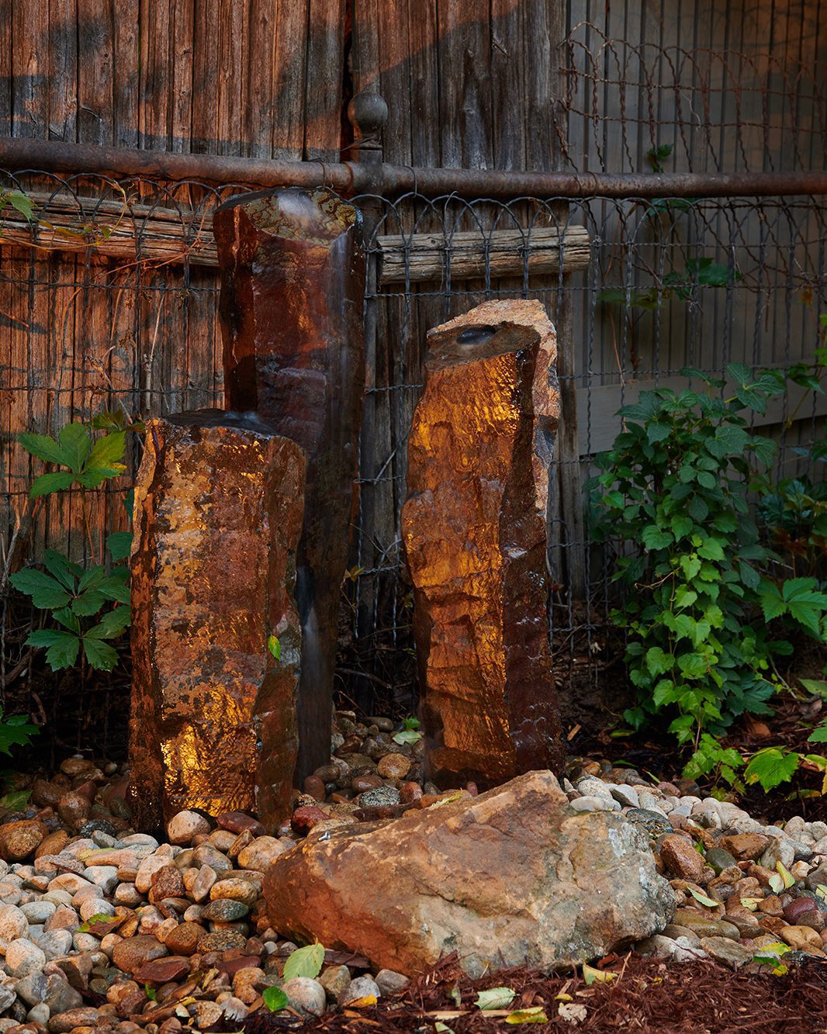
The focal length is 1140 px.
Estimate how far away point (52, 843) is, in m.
3.154
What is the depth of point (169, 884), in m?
2.795
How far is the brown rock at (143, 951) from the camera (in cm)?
254.7
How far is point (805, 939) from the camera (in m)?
2.740
